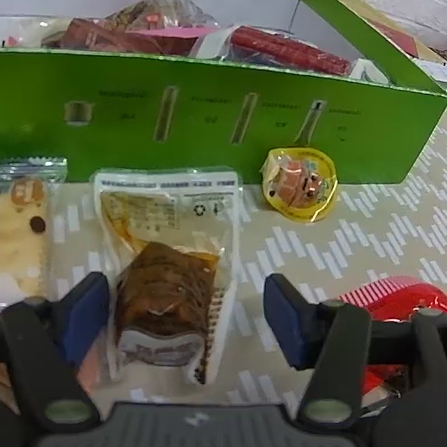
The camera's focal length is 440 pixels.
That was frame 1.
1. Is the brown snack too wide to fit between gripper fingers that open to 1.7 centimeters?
yes
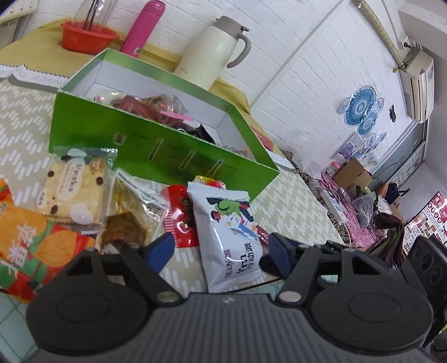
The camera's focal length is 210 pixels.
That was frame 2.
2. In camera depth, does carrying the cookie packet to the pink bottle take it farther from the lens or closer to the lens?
farther
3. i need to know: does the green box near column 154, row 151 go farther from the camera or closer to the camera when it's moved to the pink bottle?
farther
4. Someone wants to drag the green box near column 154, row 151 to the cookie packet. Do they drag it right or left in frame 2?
right
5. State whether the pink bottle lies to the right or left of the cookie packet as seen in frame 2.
left
